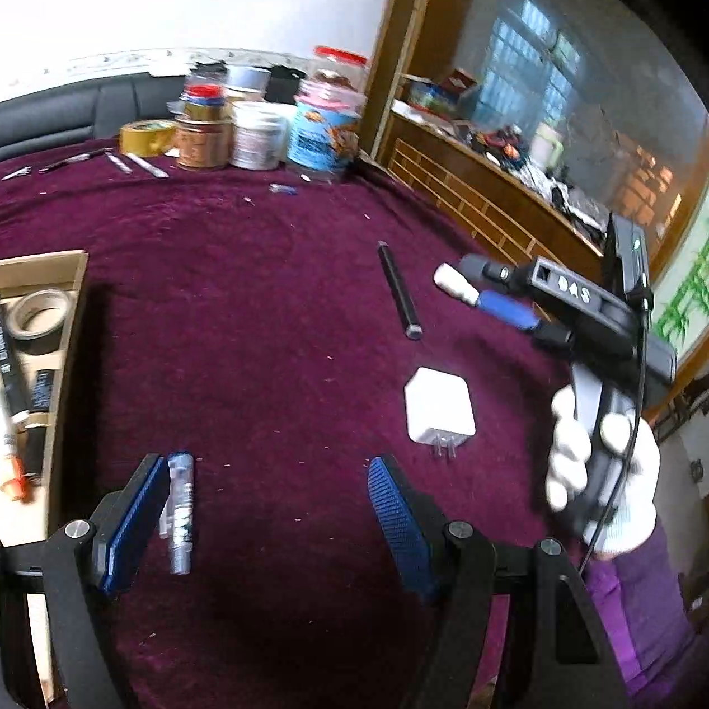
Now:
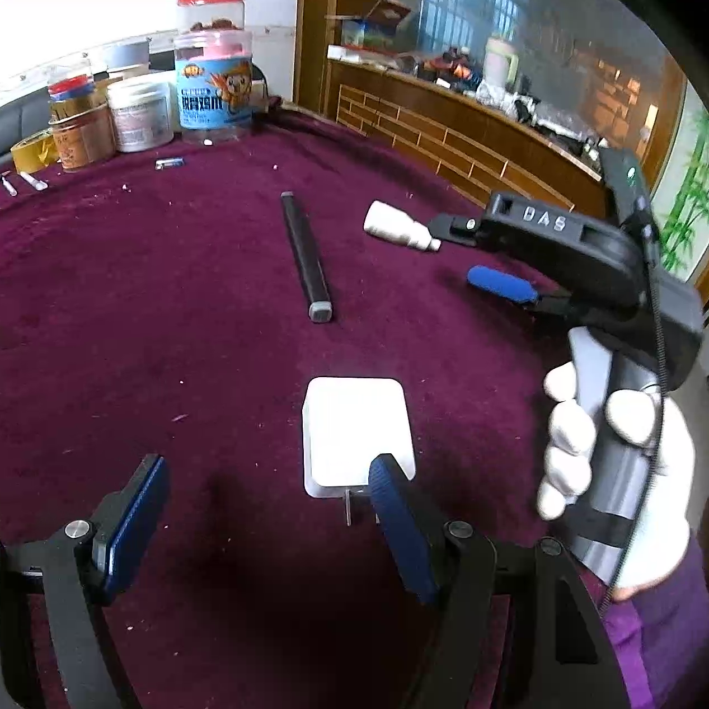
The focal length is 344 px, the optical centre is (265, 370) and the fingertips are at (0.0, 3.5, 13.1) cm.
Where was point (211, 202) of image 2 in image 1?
[323, 234]
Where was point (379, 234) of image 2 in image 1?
[444, 288]
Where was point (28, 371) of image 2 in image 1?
[191, 325]
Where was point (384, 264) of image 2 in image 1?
[448, 312]
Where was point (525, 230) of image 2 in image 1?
[559, 298]
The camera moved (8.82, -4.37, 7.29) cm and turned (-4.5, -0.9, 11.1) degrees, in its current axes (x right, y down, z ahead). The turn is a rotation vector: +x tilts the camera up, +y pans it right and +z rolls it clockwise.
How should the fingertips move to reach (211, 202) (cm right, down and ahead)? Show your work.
Match in image 1: (323, 234)
Lens distortion: too large to triangulate
Depth ≈ 28.4 cm
Right of the camera ≈ -5.0 cm
Down from the camera ≈ -15.3 cm
From the fingertips = (right, down, depth) − fingertips = (-5.0, -15.3, 28.4) − (0.0, 3.5, 13.1) = (-5.0, -18.8, 15.3) cm
Between the fingers? no
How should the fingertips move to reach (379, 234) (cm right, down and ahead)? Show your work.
Match in image 1: (444, 288)
Lens distortion: too large to triangulate
Depth ≈ 25.1 cm
Right of the camera ≈ 9.1 cm
Down from the camera ≈ -11.0 cm
From the fingertips = (right, down, depth) − fingertips = (9.1, -11.0, 25.1) − (0.0, 3.5, 13.1) = (9.1, -14.5, 12.0) cm
Between the fingers? no
